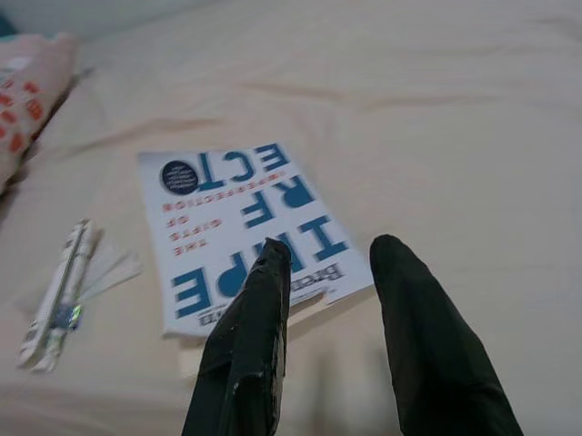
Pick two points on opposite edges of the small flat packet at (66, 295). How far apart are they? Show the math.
Physical span ≈ 14.6 cm
Endpoints: (33, 372), (95, 230)
Span in pixels = √((95 − 33)² + (372 − 230)²) = 155 px
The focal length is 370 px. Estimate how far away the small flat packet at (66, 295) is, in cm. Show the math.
Distance from the camera = focal length × physical span ÷ span in pixels = 370 × 14.6 ÷ 155 = 34.9 cm
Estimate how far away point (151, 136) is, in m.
0.514
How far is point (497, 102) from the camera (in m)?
0.345
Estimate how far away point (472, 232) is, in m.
0.262
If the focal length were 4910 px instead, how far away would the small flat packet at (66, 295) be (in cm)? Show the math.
Distance from the camera = focal length × physical span ÷ span in pixels = 4910 × 14.6 ÷ 155 = 462.5 cm
